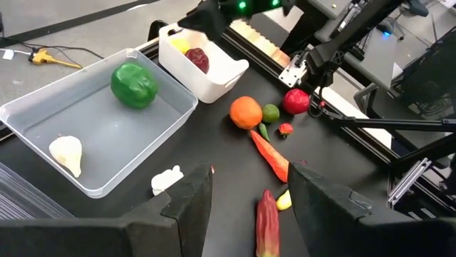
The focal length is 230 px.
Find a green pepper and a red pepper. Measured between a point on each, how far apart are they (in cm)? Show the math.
Green pepper: pixel (133, 84), depth ≈ 42.8 cm
Red pepper: pixel (268, 241), depth ≈ 40.0 cm
Gap in the image plane ≈ 37.2 cm
Depth gap = 42.8 - 40.0 = 2.8 cm
Straight-line distance = √(gap in the image plane² + depth gap²) = √(37.2² + 2.8²) = 37.3 cm
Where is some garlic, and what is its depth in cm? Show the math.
Pixel: (164, 180)
Edge pixels: (152, 187), (180, 171)
Span in the image = √((180 - 152)² + (187 - 171)²) = 32 px
Real span ≈ 5.2 cm
Distance = focal length · real span / span in the image = 230 · 5.2 / 32 = 37.4 cm
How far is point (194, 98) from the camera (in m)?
0.47
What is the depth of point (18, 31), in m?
1.44
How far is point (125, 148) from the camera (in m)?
0.43
